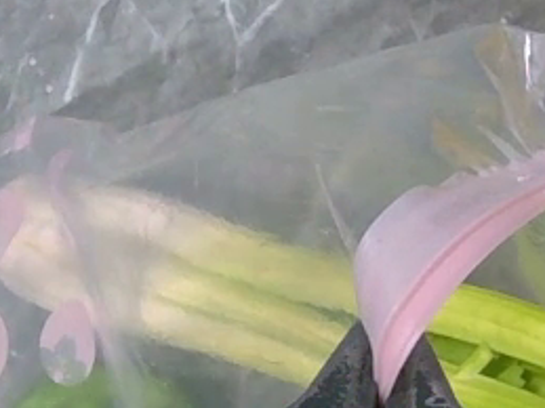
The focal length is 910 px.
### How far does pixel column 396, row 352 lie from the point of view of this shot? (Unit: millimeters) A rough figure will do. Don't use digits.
One hundred twenty-four millimetres

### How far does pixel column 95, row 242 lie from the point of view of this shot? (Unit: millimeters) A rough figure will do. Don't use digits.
Three hundred ninety-eight millimetres

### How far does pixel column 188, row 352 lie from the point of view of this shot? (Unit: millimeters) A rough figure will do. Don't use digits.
Three hundred sixty millimetres

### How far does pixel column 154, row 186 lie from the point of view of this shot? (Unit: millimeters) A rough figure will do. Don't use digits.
Four hundred five millimetres

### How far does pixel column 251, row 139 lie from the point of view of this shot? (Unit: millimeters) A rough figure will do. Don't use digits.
Four hundred six millimetres

